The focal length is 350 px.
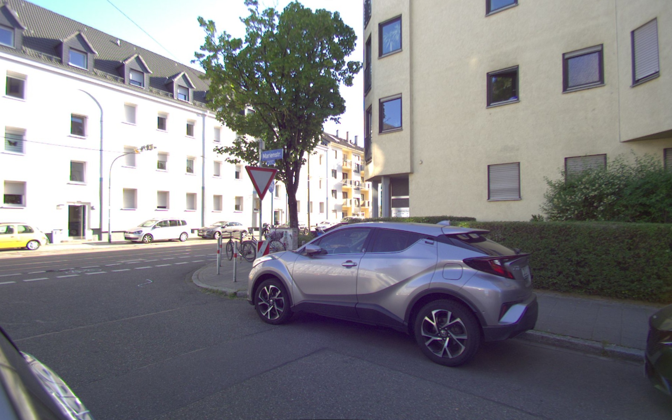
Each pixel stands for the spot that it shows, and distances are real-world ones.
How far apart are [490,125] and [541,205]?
2697mm

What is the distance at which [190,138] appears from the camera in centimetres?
2987

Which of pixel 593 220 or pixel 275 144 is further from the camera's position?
pixel 275 144

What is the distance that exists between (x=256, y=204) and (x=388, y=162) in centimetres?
2610

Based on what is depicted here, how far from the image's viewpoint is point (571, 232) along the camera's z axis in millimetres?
6471

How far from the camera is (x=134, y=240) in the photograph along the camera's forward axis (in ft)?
73.8

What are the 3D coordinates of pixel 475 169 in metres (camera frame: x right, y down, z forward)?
(4.39, -1.17, 10.62)

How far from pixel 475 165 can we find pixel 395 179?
15.7 ft

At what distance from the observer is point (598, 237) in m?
6.27

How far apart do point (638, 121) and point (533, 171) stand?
2380 mm

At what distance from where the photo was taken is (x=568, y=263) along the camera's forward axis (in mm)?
6486

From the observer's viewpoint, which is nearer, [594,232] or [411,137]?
[594,232]

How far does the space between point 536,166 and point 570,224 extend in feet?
12.0

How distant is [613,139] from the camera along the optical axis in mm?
8494

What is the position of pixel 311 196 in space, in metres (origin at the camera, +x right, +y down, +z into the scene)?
(-2.44, -1.51, 43.87)

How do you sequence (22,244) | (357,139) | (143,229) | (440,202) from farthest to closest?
(357,139) → (143,229) → (22,244) → (440,202)

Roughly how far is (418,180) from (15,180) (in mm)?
22818

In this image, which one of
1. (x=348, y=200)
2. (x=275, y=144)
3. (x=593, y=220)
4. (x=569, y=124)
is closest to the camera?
(x=593, y=220)

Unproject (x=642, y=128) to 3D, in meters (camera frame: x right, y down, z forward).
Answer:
(7.06, -1.76, 7.91)

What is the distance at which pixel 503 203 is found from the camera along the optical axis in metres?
10.1

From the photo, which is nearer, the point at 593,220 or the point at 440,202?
the point at 593,220

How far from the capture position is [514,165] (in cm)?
995

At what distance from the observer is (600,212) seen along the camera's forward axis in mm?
7577
